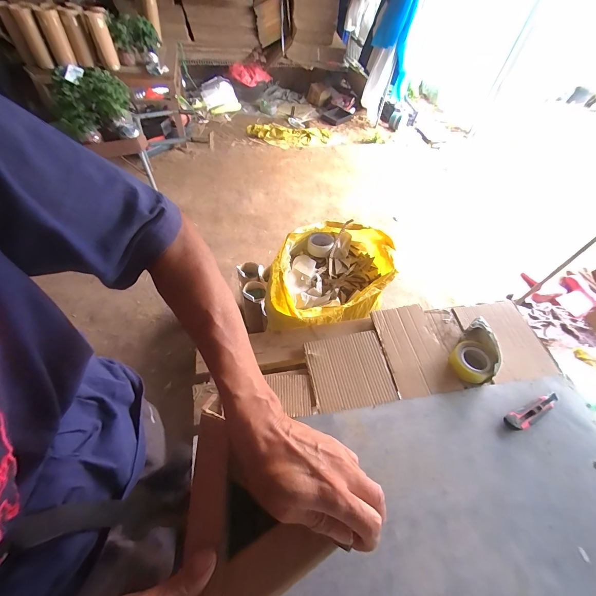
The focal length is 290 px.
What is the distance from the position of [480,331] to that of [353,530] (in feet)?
2.154

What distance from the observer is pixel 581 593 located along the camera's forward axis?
0.506 meters

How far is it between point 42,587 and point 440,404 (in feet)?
2.375

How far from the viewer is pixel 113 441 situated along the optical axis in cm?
39.9

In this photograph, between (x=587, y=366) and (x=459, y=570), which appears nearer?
(x=459, y=570)

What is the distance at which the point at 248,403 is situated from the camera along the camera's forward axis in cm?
27.6

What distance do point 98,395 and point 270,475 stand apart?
316 mm

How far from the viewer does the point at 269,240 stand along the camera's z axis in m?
2.140

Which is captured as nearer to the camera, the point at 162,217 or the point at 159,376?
the point at 162,217

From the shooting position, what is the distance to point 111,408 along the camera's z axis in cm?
41.7

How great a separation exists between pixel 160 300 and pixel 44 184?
5.772ft

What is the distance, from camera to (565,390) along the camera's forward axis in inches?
27.76

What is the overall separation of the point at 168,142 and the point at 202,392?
2.483 m

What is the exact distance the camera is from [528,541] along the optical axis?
1.776 ft

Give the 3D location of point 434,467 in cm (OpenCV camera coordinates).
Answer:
(29.0, 35.9, 60.5)

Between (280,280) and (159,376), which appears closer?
(280,280)

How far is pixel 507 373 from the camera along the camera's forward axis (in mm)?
731

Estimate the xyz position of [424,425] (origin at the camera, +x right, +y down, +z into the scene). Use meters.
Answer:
(0.286, 0.289, 0.650)

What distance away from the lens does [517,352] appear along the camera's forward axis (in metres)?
0.769

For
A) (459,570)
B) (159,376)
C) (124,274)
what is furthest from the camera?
(159,376)

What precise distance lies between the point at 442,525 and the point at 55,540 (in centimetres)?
62.0

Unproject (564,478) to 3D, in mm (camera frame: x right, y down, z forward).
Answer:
(564, 382, 606)

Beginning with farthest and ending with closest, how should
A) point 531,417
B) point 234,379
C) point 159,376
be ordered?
1. point 159,376
2. point 531,417
3. point 234,379
